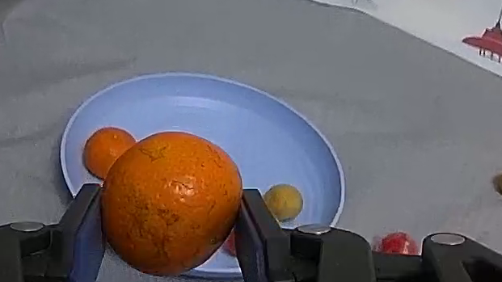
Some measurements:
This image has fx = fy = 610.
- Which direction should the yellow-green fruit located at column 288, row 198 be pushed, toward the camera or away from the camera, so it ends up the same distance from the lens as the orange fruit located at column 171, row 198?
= toward the camera
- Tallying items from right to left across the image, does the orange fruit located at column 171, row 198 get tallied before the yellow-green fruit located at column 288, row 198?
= no
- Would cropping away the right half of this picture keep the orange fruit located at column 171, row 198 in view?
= yes
